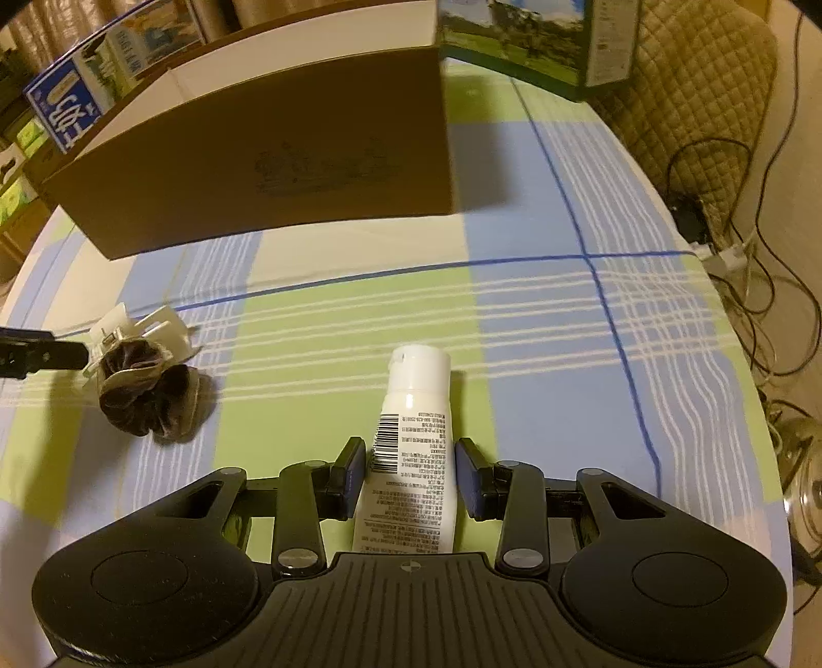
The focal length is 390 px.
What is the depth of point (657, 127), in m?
0.455
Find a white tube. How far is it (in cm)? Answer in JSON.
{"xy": [406, 508], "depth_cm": 12.6}
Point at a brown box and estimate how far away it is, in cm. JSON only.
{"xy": [347, 135], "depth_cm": 19.2}
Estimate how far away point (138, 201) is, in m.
0.229
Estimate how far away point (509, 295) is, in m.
0.211
